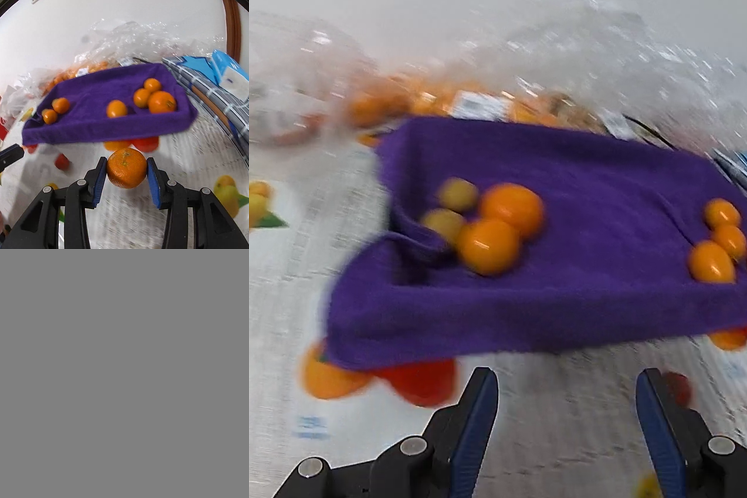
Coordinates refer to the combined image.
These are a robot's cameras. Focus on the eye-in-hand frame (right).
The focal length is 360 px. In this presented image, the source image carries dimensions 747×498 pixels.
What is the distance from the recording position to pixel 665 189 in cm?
33.5

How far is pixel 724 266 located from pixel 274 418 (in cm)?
28.9

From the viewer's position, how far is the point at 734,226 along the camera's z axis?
0.281 meters

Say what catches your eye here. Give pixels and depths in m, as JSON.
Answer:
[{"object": "tray", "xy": [573, 312], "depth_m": 0.170}]

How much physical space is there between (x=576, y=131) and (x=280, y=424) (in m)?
0.328

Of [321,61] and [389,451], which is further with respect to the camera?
[321,61]

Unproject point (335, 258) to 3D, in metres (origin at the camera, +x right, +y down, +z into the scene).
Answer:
(-0.104, 0.004, 0.212)

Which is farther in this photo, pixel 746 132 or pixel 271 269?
pixel 746 132

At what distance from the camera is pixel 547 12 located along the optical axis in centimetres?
38.7

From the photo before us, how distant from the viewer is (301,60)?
21.6cm

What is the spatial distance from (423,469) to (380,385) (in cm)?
9.6

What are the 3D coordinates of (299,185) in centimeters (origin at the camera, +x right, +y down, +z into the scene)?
(-16.6, -5.5, 26.4)

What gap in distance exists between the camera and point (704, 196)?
1.071 feet

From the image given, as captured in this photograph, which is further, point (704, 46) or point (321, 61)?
point (704, 46)

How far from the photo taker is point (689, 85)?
0.432m

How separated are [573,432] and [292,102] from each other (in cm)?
33.3

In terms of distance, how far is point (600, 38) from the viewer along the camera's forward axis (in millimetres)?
404

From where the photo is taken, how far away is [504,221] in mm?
212
